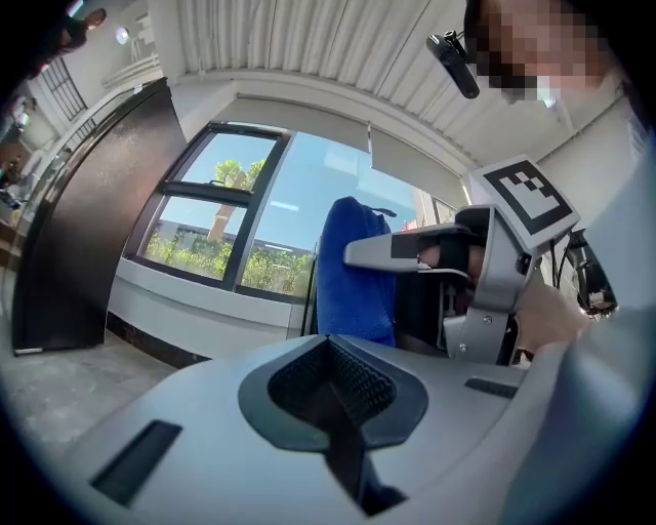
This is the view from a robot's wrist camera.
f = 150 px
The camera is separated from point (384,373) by six centimetres.
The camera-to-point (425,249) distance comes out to ten centimetres.
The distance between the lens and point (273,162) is one hundred eleven centimetres.
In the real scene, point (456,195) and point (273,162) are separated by two hundred thirty-six centimetres, point to point.
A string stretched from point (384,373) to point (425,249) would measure nine centimetres.
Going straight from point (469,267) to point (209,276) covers one hundred seventeen centimetres.
